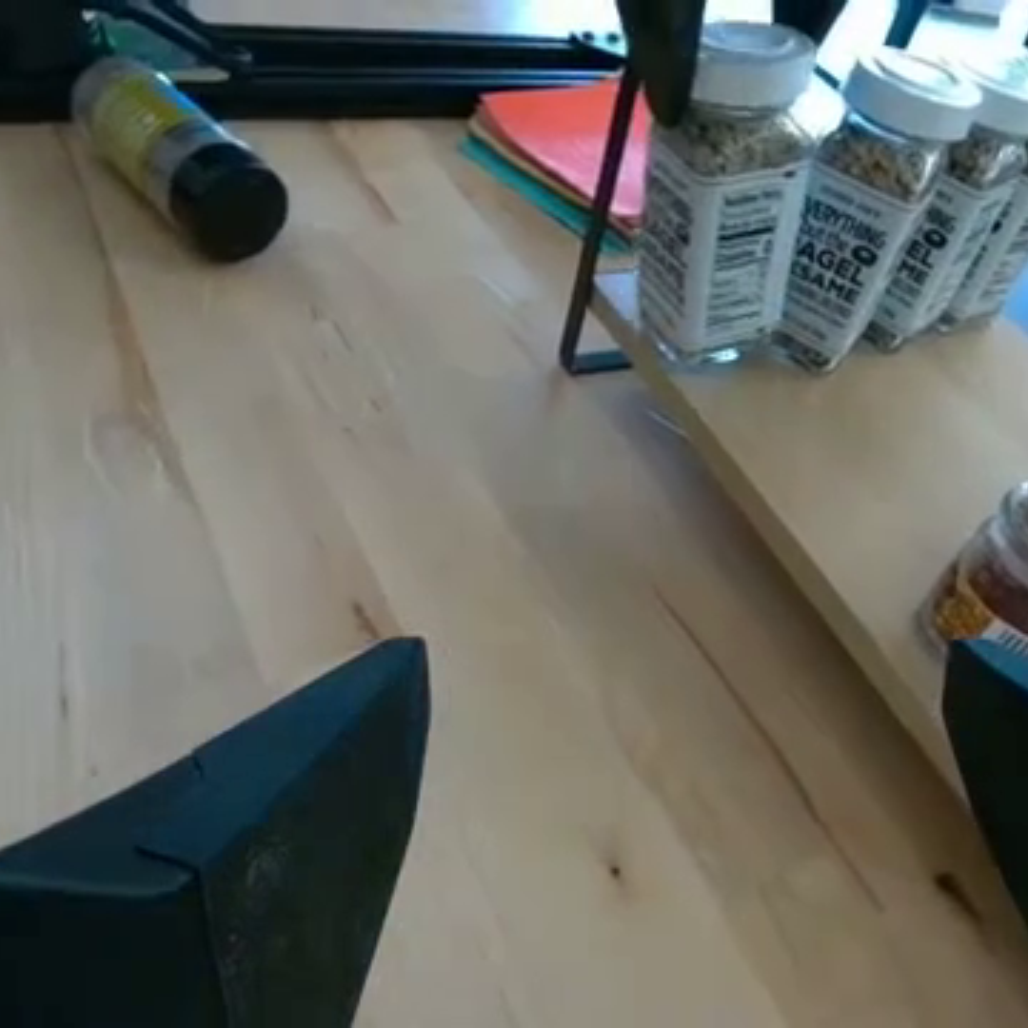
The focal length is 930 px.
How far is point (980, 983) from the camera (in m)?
0.25
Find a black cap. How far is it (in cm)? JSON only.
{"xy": [229, 198], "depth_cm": 37.9}
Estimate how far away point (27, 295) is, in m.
0.36
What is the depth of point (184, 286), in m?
0.38
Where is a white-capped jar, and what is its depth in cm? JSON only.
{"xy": [915, 98], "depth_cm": 29.3}
